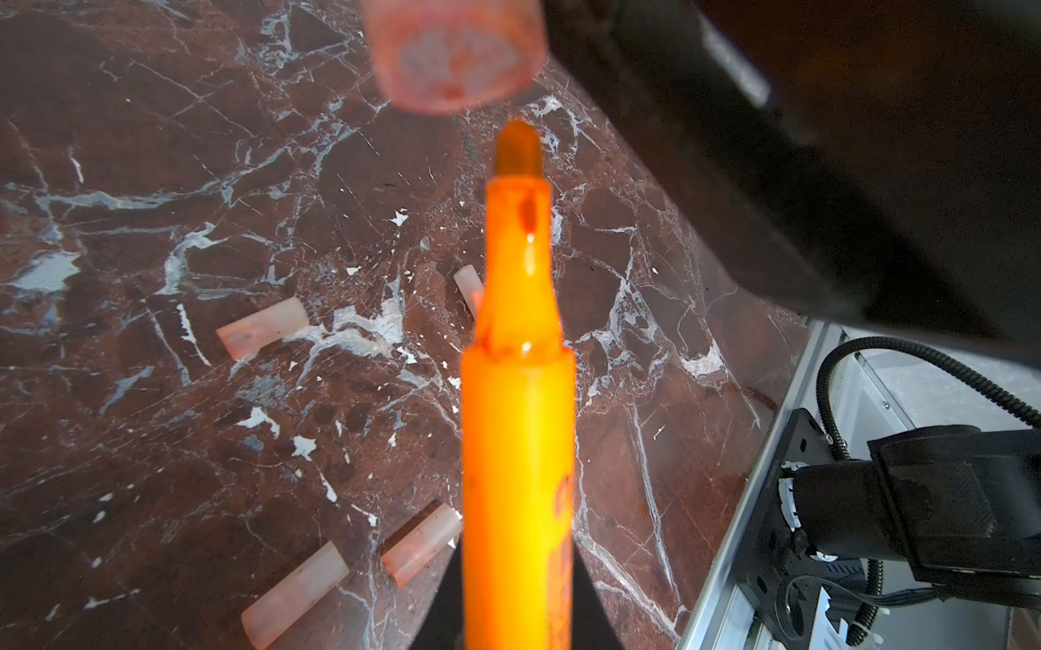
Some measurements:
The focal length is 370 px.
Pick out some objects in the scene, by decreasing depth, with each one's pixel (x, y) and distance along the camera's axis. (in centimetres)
translucent pink cap: [469, 284]; 24.3 cm
translucent pink cap: [407, 557]; 16.9 cm
translucent pink cap: [242, 338]; 16.8 cm
translucent pink cap: [271, 615]; 14.2 cm

